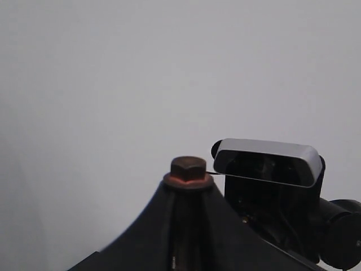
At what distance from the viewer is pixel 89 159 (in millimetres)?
710

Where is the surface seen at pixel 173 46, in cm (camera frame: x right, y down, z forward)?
(-1.7, -17.1, 62.3)

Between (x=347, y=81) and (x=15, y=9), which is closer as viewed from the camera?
(x=347, y=81)

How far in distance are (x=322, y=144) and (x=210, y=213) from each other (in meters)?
0.559

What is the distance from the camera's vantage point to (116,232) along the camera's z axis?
0.745 m

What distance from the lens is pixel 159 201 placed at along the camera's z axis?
9.5 centimetres

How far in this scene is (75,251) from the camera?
767mm

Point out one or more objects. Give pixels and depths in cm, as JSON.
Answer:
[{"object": "rusty bolt", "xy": [187, 170], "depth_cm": 10.6}]

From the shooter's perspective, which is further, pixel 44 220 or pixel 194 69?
pixel 44 220

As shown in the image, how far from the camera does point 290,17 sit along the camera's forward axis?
0.561 meters

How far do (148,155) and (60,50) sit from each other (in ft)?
1.085

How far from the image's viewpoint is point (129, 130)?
26.56 inches

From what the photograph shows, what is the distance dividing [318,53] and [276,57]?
77 mm

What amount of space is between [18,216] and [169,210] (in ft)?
2.795

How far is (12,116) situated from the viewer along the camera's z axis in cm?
72.0

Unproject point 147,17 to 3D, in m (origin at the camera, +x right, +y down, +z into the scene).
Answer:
(-0.076, -0.235, 0.622)

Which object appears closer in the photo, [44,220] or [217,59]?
[217,59]

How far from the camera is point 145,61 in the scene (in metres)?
0.642
